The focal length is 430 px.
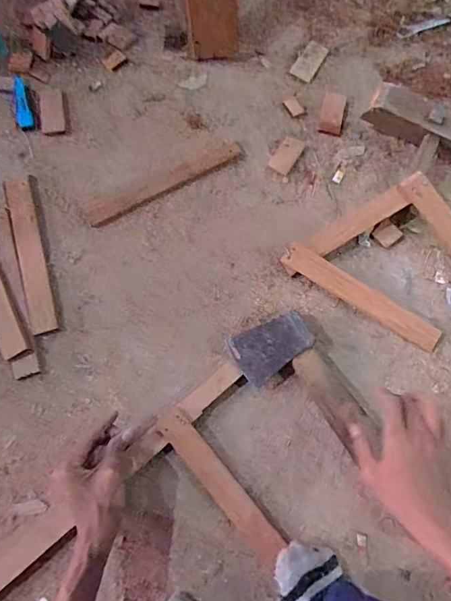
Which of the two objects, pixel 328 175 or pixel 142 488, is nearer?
pixel 142 488

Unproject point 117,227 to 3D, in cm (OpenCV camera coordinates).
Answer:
(-16.2, -10.9, 65.0)

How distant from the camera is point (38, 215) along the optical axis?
25.36 inches

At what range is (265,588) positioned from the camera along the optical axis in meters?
0.52

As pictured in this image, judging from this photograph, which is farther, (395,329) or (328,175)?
(328,175)

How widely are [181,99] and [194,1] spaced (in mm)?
149

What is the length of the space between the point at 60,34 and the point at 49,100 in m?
0.13

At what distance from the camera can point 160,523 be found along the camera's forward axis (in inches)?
21.03

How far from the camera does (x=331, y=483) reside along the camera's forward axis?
557 mm

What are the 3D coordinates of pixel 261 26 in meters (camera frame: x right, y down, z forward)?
(0.063, -0.475, 0.756)

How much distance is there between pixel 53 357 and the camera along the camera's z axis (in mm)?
588

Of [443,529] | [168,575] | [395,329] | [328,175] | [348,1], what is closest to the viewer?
[443,529]

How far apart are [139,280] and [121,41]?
16.88 inches

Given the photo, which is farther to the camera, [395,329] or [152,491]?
[395,329]

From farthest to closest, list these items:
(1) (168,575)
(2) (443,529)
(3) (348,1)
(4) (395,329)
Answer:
(3) (348,1) → (4) (395,329) → (1) (168,575) → (2) (443,529)

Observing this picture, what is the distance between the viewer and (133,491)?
52.9cm

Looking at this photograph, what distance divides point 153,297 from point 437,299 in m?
0.42

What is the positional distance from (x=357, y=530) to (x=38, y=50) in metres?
0.88

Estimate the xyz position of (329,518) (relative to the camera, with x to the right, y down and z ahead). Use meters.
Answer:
(0.134, 0.281, 0.547)

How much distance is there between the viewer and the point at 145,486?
1.753 feet

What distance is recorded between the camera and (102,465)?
490 millimetres

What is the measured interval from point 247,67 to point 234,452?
626mm

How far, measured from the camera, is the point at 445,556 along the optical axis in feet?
1.34
